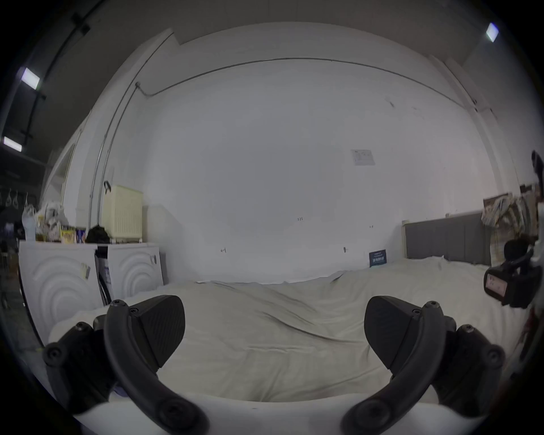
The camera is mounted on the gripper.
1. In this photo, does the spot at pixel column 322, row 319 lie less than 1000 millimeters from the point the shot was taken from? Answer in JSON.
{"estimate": true}
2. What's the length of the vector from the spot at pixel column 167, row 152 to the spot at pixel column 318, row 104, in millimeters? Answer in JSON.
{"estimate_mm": 1705}
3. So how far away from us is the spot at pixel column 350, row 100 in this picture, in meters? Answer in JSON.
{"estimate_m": 1.365}
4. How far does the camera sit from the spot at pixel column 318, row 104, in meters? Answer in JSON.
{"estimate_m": 1.377}
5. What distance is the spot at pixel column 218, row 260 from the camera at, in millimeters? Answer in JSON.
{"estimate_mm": 1271}
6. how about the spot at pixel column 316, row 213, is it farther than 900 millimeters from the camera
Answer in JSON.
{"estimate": true}
